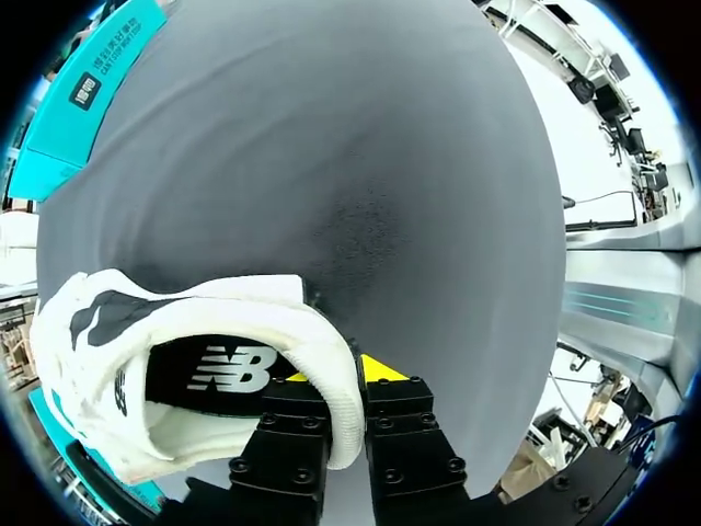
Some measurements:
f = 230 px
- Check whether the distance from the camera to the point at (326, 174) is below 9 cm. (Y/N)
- N
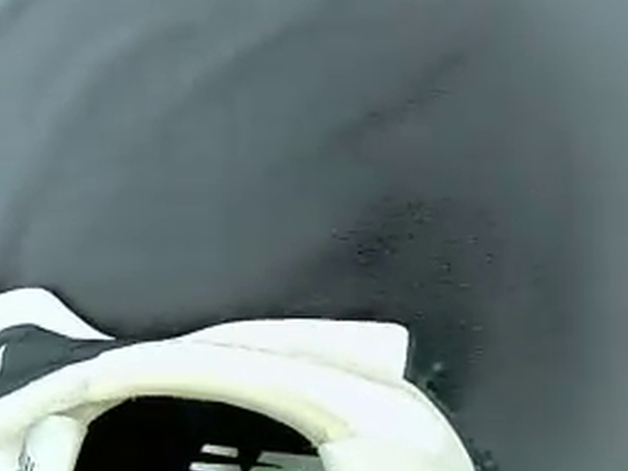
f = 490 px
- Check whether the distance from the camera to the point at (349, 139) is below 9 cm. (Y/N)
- N
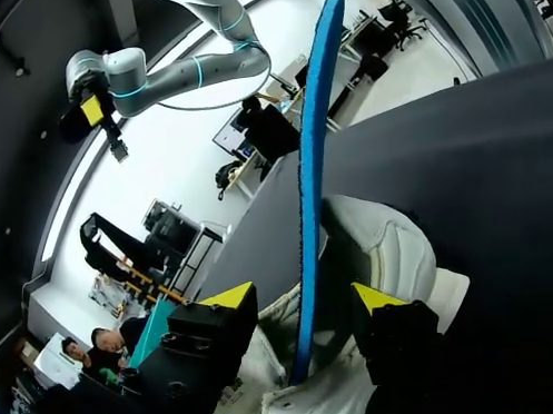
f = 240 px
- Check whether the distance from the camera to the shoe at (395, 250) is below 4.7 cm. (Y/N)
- N
